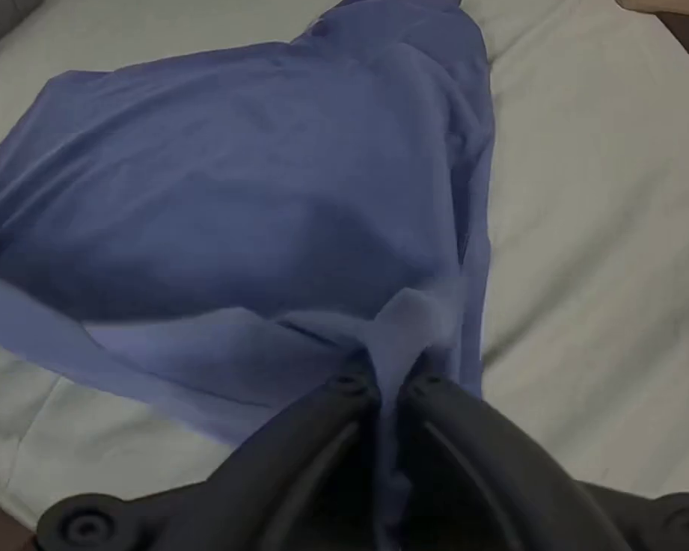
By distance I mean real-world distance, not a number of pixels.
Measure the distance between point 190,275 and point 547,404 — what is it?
246 millimetres

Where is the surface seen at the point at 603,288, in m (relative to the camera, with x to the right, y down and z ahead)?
(0.165, 0.015, 0.242)

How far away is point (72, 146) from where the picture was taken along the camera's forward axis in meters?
0.39

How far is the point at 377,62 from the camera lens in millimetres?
345

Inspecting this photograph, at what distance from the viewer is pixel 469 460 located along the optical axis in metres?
0.07

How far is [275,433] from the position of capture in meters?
0.08

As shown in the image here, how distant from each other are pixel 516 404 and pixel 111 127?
0.45 m

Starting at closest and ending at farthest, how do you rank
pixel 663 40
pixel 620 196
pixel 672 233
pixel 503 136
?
pixel 672 233
pixel 620 196
pixel 503 136
pixel 663 40

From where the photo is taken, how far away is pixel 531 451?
7.0cm

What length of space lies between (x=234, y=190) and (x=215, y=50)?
23.3 centimetres

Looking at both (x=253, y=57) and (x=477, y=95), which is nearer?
(x=477, y=95)

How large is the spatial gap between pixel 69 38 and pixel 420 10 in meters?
0.70

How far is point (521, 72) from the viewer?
34.8 centimetres

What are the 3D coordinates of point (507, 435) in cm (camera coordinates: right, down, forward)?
(3.0, 3.2, 7.5)

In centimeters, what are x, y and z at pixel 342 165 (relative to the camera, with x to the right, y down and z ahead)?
(-0.2, -8.1, 30.8)

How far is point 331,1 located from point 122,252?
412 millimetres

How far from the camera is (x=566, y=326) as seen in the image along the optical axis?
237 millimetres

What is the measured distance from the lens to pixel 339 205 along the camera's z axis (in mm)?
293

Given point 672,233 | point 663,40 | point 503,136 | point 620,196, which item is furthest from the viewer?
point 663,40

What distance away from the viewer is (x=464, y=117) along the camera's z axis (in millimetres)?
297

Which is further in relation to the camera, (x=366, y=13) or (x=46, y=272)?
(x=366, y=13)

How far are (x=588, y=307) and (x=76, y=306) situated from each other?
0.37 m

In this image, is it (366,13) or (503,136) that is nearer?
(503,136)
